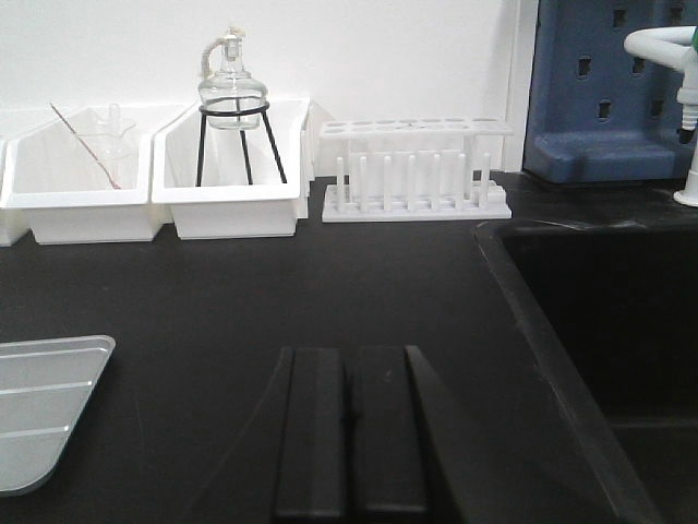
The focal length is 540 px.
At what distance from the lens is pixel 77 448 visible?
339 millimetres

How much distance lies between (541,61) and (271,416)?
72.0 cm

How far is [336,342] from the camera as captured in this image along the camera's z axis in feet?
1.406

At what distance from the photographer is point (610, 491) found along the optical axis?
0.976 feet

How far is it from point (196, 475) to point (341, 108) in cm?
55.2

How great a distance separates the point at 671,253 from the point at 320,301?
1.314ft

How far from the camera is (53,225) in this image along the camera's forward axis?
59.6cm

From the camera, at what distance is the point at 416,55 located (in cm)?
72.5

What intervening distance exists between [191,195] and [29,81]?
0.364 m

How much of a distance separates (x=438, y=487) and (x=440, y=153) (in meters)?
0.582

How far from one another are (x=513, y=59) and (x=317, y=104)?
26.8 cm

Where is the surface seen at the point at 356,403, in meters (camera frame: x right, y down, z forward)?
(0.001, 0.028, 0.095)

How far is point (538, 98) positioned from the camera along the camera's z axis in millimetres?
725

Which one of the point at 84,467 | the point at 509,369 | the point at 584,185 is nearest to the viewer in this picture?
the point at 84,467

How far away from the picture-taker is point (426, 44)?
0.718 metres

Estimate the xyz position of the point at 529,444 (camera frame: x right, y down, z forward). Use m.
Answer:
(0.108, 0.120, 0.328)

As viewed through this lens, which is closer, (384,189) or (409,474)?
(409,474)

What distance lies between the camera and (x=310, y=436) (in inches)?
3.28

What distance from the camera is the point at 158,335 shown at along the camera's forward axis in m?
0.445

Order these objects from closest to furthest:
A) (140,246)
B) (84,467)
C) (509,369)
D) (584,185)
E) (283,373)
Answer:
(283,373) < (84,467) < (509,369) < (140,246) < (584,185)

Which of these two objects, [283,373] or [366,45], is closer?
[283,373]

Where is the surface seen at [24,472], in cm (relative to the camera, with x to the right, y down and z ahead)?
(-19.0, 13.3, 31.9)

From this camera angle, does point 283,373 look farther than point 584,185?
No
